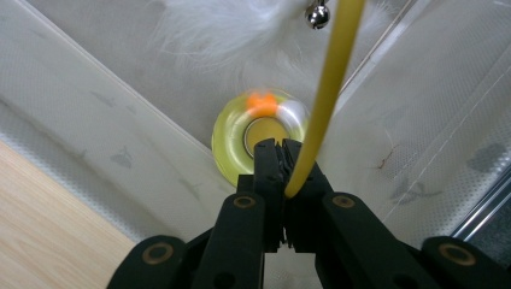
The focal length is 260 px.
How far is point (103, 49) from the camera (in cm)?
26.2
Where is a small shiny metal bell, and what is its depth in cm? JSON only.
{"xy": [316, 12], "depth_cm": 25.6}
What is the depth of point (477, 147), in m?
0.09
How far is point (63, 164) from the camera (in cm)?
8.8
